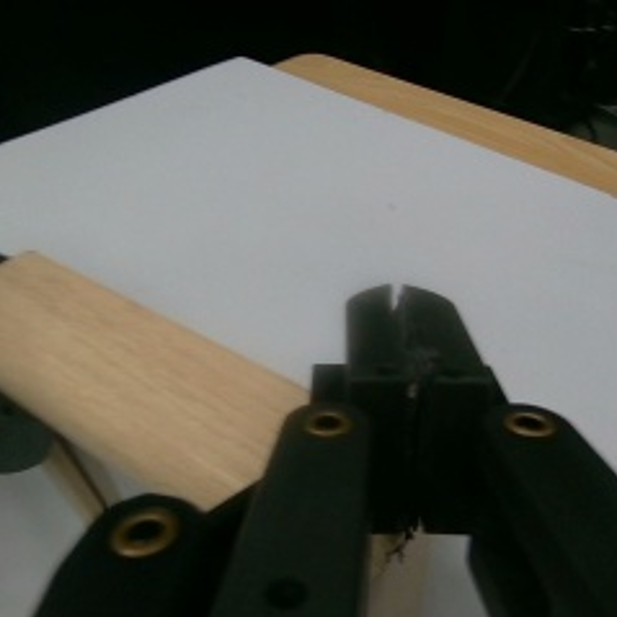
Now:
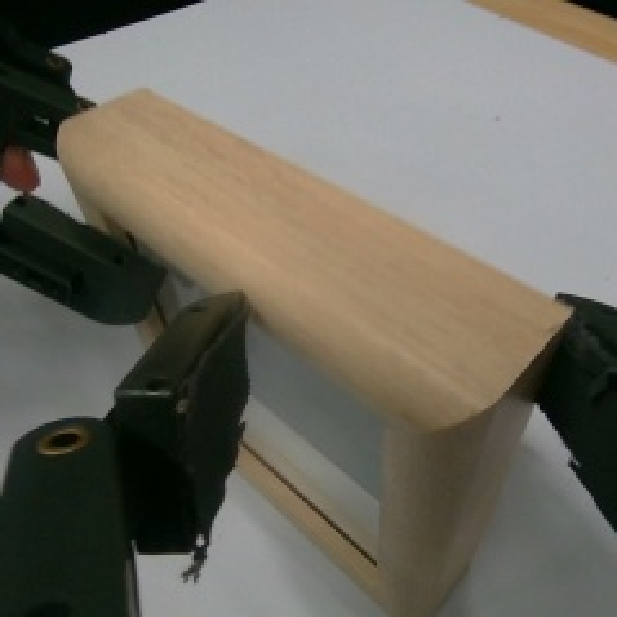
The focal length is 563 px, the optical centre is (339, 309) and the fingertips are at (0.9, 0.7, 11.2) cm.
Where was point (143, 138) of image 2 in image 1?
[31, 310]
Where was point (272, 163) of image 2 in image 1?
[161, 327]
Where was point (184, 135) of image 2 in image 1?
[73, 303]
